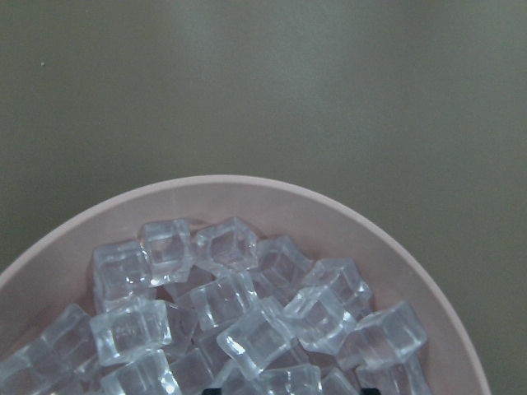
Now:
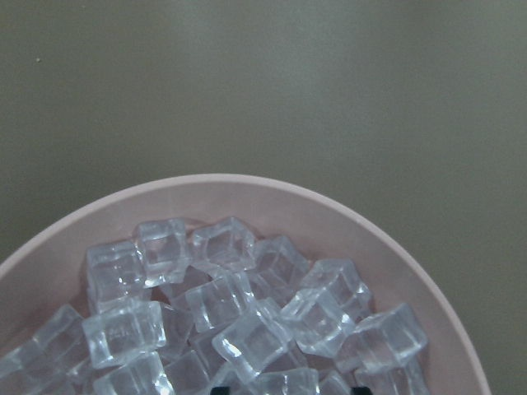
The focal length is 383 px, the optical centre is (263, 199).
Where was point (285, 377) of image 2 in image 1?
[288, 373]
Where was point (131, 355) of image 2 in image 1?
[137, 352]
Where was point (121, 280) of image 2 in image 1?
[128, 279]
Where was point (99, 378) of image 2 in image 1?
[106, 375]
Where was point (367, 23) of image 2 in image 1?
[366, 26]
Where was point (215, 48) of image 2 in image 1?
[216, 51]
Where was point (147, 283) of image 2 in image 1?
[153, 282]
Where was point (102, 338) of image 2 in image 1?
[109, 336]
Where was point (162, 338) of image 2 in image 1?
[168, 336]
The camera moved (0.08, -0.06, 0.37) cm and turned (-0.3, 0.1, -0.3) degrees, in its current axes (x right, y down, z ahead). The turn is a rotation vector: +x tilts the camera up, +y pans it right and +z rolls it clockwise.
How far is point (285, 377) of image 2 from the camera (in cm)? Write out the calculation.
Match in image 1: (288, 373)
Lens distortion: small
Without the rotation = (288, 373) rotated by (0.3, -0.1, 0.3) degrees = (286, 371)
Disparity in y = 371 − 377 = -6 px, too small to triangulate
Estimated depth ≈ 15.9 cm
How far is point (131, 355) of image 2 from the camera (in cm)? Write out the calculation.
Match in image 1: (137, 352)
Lens distortion: small
Without the rotation = (137, 352) rotated by (0.3, -0.1, 0.3) degrees = (136, 349)
Disparity in y = 349 − 355 = -6 px, too small to triangulate
Estimated depth ≈ 15.5 cm
